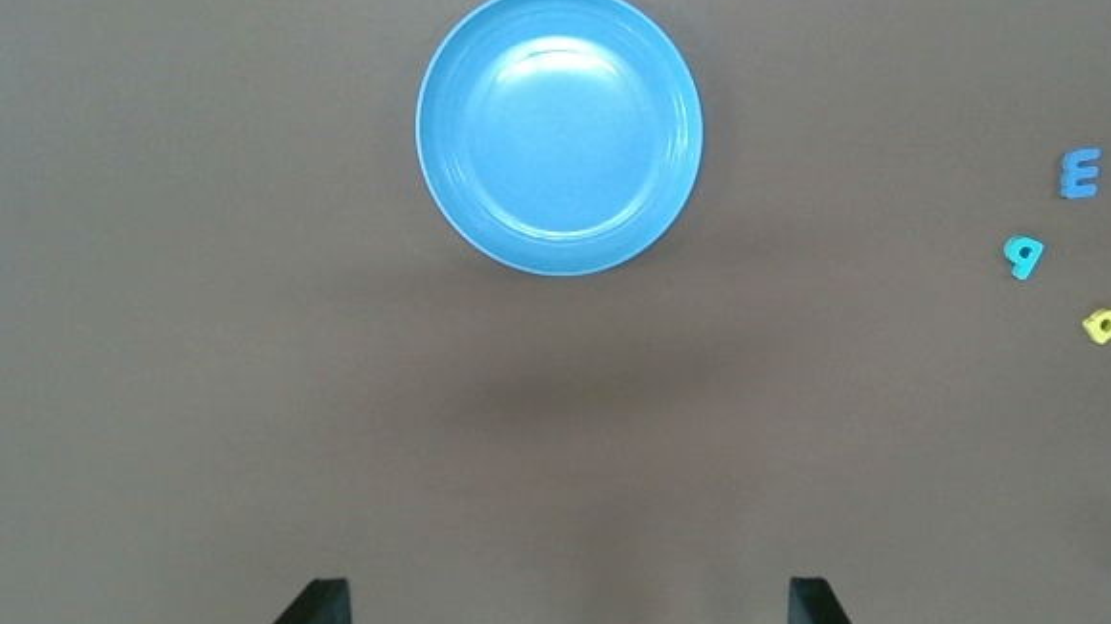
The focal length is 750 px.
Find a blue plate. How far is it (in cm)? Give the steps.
Location: (560, 115)
Opposite edges: (418, 130), (702, 130)
Span in pixels = 702 - 418 = 284 px
Real span ≈ 19.6 cm
Depth = focal length · real span / span in pixels = 750 · 19.6 / 284 = 51.8 cm
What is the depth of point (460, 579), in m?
0.637
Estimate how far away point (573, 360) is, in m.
0.584
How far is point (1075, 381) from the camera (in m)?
0.614
